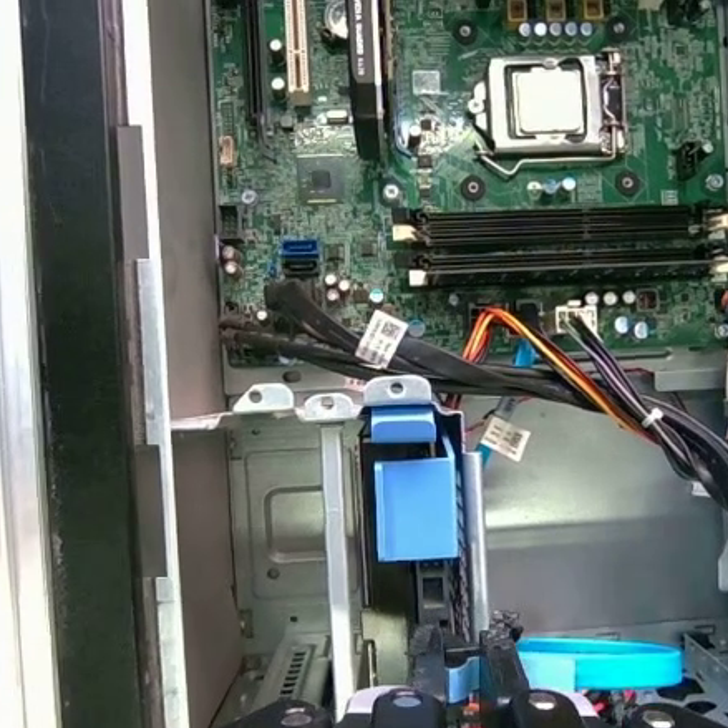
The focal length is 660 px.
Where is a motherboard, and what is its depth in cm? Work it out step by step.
Pixel: (435, 158)
Endpoints: (218, 172), (725, 172)
Size in pixels = 725 - 218 = 507 px
True size: about 24.6 cm
Distance = focal length * true size / size in pixels = 660 * 24.6 / 507 = 32.0 cm
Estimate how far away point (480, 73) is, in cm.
31.4
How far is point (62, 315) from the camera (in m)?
0.148
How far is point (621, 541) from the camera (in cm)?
33.7
